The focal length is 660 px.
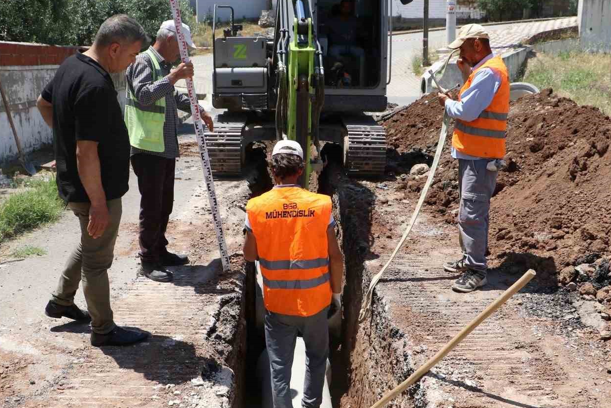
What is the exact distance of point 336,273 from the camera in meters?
4.15

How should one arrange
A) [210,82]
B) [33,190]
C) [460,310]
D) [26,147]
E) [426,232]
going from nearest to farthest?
[460,310]
[426,232]
[33,190]
[26,147]
[210,82]

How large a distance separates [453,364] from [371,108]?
587cm

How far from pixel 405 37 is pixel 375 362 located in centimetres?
2960

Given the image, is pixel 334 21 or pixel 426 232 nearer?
pixel 426 232

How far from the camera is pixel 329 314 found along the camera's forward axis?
247 inches

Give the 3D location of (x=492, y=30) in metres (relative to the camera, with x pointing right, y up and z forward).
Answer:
(8.21, 7.63, 29.41)

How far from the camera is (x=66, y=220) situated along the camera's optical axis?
8030 mm

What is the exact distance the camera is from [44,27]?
13.6 meters

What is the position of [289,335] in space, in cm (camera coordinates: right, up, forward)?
(-10, -85, 421)

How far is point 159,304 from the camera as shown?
17.4 feet

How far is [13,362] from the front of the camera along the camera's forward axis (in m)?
4.31

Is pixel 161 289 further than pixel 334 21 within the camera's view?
No

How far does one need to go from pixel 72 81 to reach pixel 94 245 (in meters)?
1.04

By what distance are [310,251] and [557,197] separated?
4.06 meters

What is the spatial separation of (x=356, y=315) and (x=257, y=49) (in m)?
4.44

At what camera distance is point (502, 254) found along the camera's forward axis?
20.5ft

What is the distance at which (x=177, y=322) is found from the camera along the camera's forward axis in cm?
496

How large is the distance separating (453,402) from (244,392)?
251 cm

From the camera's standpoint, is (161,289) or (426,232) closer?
(161,289)

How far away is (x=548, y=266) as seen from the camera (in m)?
5.81

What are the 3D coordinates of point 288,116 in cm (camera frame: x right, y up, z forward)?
(-17, 89, 669)

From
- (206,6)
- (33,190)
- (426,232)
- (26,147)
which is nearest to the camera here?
(426,232)
